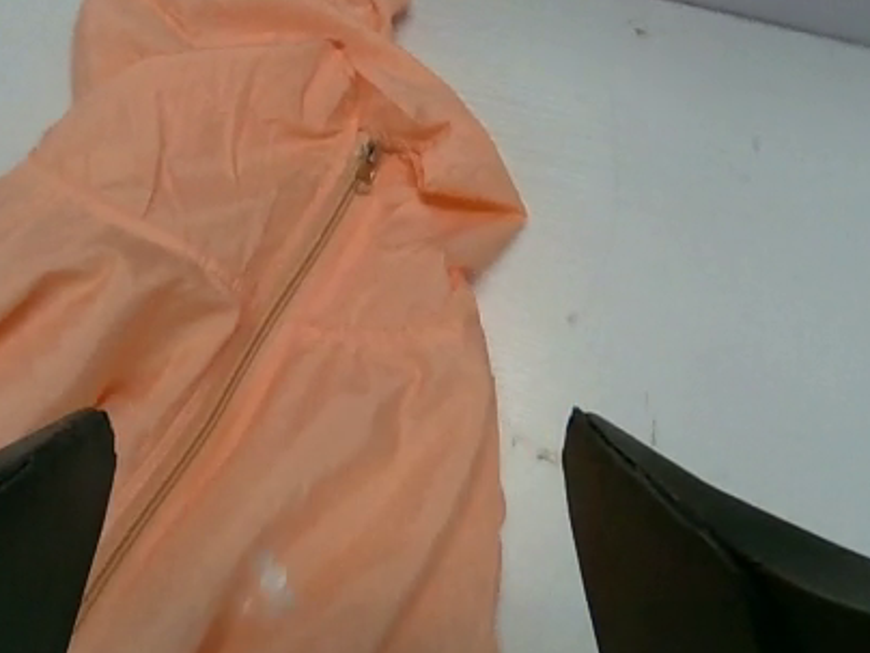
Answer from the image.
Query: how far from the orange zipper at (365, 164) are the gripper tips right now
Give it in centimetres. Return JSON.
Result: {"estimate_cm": 26.4}
